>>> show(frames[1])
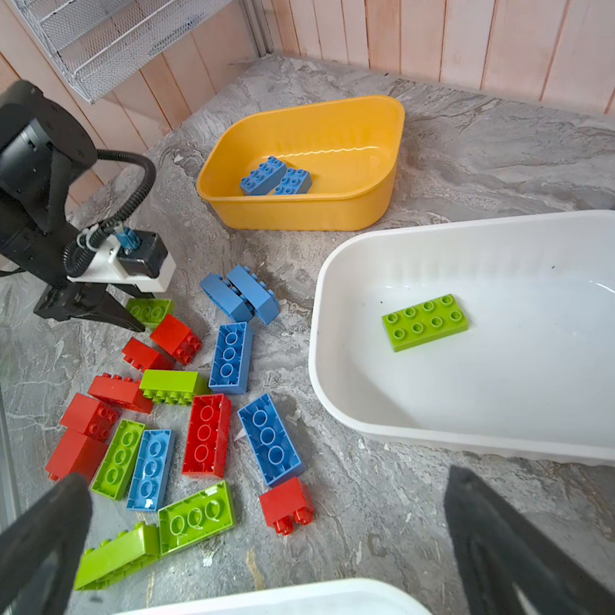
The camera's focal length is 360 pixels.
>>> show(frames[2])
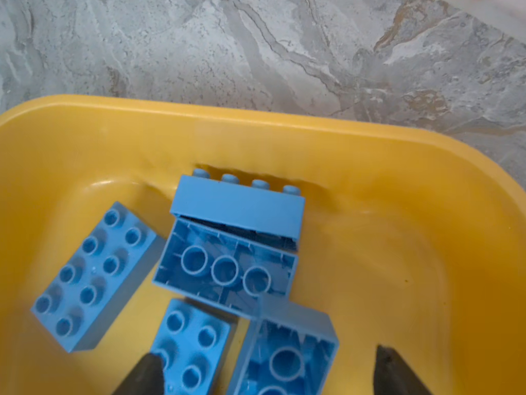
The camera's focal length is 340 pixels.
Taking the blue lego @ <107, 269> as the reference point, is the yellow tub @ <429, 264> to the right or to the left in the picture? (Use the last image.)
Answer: right
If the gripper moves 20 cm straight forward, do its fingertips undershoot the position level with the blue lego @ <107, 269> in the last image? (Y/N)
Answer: N.
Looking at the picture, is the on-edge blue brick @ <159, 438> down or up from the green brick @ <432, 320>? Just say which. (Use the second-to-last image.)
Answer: down
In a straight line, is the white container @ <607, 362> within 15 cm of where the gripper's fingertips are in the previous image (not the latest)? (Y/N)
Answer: N.
